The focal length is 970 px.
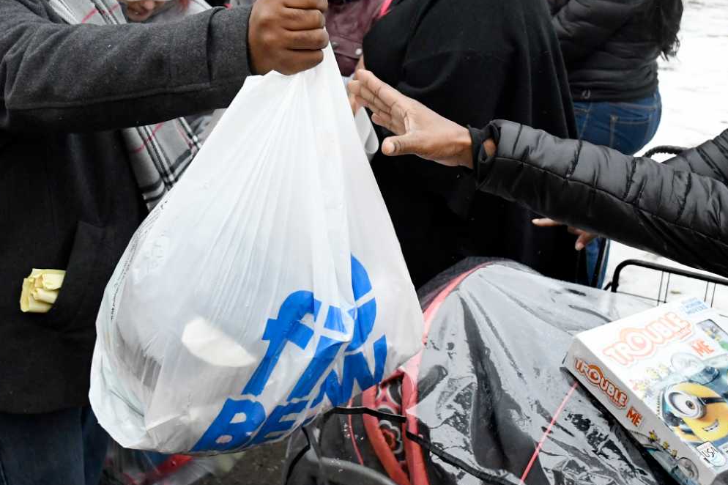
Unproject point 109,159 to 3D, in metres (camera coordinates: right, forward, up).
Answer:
(-0.50, 1.89, 0.16)

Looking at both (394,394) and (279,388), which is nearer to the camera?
(279,388)

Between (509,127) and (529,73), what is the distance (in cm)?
68

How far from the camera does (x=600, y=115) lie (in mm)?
4203

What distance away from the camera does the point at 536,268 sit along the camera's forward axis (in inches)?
118

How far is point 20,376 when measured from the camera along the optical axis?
195cm

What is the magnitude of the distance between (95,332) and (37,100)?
61 cm

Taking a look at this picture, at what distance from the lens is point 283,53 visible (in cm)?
143

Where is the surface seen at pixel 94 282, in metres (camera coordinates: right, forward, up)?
(-0.52, 1.86, -0.07)

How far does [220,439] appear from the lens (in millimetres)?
1614

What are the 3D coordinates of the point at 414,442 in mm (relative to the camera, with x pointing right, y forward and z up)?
(83, 1632, -324)

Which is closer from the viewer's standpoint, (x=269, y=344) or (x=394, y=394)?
(x=269, y=344)

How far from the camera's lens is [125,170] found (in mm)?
1920

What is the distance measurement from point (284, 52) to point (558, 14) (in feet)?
9.42

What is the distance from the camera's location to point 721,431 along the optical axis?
1.60m

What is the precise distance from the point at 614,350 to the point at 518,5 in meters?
1.28

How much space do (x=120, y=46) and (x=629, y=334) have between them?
982 mm

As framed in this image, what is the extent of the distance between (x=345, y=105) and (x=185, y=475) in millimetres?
1542

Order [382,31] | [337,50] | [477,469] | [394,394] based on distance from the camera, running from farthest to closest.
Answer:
[337,50], [382,31], [394,394], [477,469]

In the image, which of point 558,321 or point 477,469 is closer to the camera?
point 477,469

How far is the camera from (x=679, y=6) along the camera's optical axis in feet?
13.8

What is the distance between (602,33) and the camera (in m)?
4.04

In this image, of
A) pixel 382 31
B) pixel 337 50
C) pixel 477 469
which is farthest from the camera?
pixel 337 50
